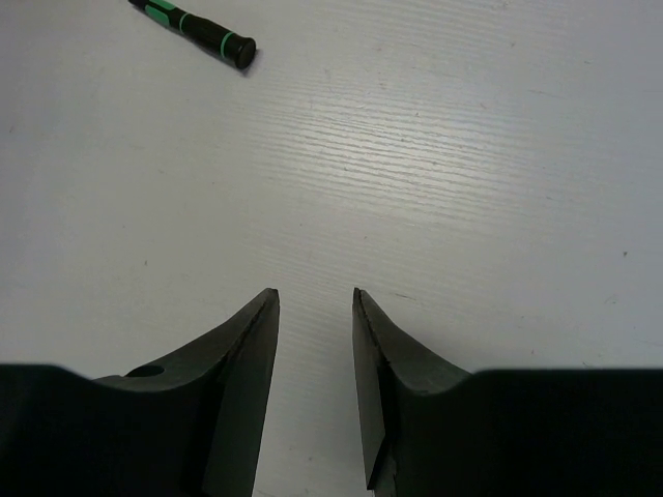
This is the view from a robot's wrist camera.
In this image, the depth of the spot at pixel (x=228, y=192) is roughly 26 cm.
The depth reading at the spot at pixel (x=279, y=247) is 26 cm.
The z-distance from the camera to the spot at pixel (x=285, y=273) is 26 cm.
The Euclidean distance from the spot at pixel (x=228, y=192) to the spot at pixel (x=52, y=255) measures 14 cm.
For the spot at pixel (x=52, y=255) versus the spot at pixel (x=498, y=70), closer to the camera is the spot at pixel (x=498, y=70).
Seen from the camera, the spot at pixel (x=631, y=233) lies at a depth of 22 cm.
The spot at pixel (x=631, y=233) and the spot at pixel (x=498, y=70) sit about 12 cm from each other.
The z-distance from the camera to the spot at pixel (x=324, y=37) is 25 cm.
